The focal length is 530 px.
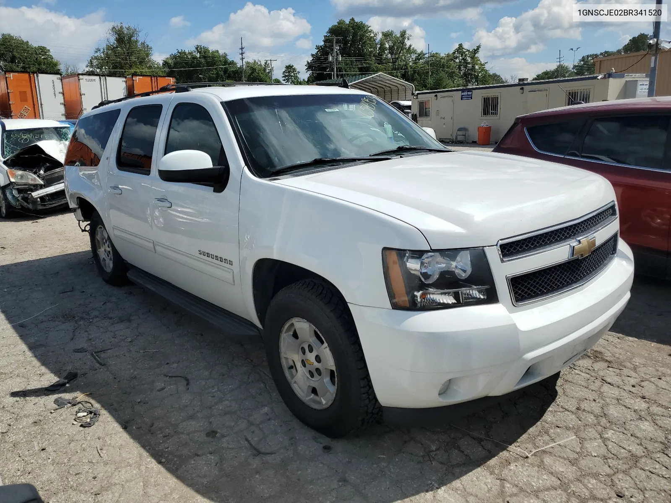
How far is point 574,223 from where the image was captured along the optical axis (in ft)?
8.70

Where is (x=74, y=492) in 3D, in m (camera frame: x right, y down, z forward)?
(-1.29, 1.19, 2.64)

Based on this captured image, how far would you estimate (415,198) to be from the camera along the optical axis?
8.38ft

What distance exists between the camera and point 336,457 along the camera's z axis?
2.80m

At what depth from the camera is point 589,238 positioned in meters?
2.71

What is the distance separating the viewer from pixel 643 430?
2.89 metres

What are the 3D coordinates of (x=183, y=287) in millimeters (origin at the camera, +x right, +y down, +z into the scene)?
(-1178, 280, 4129)

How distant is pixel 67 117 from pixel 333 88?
63.3ft

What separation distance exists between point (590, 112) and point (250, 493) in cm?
466

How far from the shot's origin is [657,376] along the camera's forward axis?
3479mm

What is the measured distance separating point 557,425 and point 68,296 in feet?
16.2

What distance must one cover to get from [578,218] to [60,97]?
70.1 ft

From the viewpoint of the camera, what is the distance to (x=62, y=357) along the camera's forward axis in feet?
13.8

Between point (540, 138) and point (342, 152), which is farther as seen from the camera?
point (540, 138)

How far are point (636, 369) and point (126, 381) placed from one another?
11.5ft

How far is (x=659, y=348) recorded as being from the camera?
3.89 m

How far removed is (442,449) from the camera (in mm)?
2830

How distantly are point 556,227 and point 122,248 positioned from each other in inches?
157

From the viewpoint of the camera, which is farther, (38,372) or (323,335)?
(38,372)

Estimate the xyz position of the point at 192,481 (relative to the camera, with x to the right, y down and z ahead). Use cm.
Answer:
(-71, 115, 267)

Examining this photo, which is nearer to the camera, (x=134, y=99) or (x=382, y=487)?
(x=382, y=487)

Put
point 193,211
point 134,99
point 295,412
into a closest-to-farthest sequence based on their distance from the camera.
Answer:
point 295,412, point 193,211, point 134,99

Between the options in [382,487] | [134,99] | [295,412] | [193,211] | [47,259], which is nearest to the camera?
[382,487]
